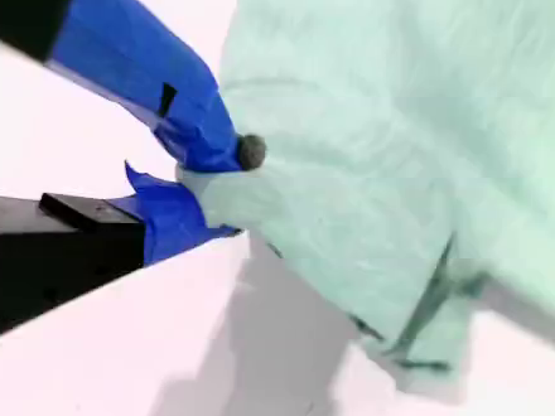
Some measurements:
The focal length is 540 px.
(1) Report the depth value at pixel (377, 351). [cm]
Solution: 14.5 centimetres.
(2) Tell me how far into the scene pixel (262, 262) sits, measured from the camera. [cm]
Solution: 18.6 centimetres.
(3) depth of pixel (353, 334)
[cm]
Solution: 15.3 centimetres.
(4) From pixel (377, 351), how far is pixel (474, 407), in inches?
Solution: 1.1 inches.
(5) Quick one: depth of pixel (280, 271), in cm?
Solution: 18.0 centimetres.
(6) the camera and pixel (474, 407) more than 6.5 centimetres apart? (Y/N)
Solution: Y.
